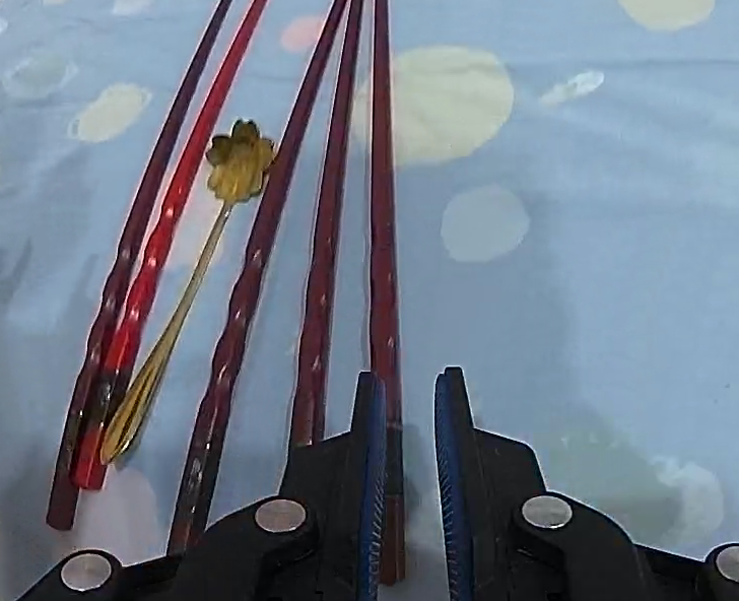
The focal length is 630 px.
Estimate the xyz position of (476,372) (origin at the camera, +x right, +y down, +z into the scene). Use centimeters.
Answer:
(2.7, 1.8, 15.8)

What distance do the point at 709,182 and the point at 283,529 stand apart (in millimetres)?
145

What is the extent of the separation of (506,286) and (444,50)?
93 mm

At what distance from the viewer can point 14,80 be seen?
30.3 cm

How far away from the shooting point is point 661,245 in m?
0.154

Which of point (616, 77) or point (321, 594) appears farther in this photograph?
point (616, 77)

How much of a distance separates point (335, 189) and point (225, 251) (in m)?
0.041

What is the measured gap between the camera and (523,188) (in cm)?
17.4

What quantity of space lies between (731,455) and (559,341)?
2.07 inches

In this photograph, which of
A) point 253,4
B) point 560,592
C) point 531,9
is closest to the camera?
point 560,592

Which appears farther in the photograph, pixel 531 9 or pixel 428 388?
pixel 531 9

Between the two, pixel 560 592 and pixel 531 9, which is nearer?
pixel 560 592

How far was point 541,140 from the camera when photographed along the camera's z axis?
0.586 ft

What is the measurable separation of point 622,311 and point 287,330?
0.303 feet

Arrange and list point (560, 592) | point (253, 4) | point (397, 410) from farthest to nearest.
point (253, 4) > point (397, 410) > point (560, 592)

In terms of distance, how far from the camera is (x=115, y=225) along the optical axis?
0.732ft

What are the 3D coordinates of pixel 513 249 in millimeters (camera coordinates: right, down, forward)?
(39, -14, 168)

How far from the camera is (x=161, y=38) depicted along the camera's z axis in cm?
26.6

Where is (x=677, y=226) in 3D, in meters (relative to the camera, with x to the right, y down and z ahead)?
(0.083, -0.019, 0.154)

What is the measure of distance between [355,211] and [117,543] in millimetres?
126

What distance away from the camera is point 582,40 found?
0.188 m

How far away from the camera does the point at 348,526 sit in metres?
0.079

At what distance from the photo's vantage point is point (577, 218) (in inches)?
6.51
